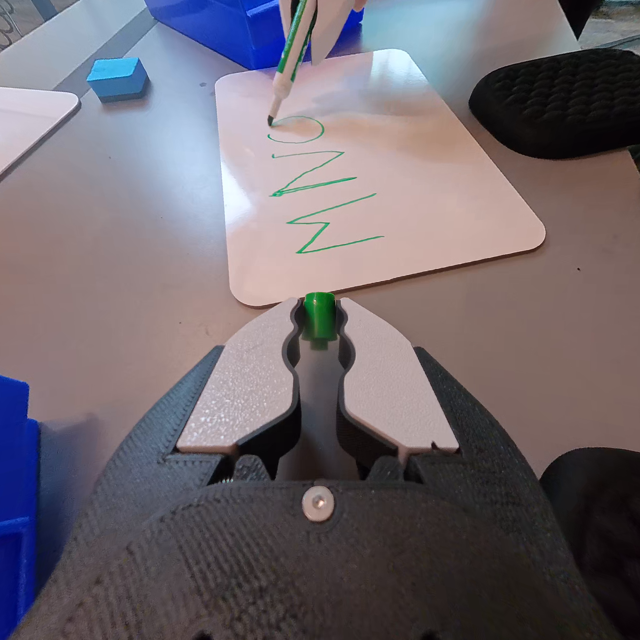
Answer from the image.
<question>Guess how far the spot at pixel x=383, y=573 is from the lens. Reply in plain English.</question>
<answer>Maybe 1.6 in.</answer>
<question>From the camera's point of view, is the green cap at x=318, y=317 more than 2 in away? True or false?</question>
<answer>true</answer>
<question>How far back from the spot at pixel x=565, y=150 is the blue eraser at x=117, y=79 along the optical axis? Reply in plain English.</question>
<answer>The blue eraser at x=117, y=79 is farther by 2.6 in.</answer>
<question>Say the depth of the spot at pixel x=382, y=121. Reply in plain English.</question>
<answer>Maybe 10.4 in.</answer>
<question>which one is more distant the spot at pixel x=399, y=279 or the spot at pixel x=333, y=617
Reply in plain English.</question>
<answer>My answer is the spot at pixel x=399, y=279.</answer>
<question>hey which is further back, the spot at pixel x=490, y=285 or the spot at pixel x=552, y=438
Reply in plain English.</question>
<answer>The spot at pixel x=490, y=285 is the farther one.</answer>
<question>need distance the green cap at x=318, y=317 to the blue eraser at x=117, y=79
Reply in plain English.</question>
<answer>~14.7 in</answer>
